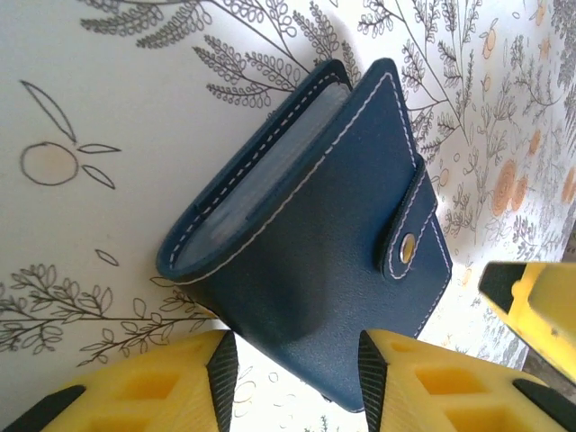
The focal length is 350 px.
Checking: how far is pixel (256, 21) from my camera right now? 8.2 cm
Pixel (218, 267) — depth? 7.1 cm
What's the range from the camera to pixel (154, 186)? 7.6 cm
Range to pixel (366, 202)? 9.6 cm
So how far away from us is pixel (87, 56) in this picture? 6.2 cm
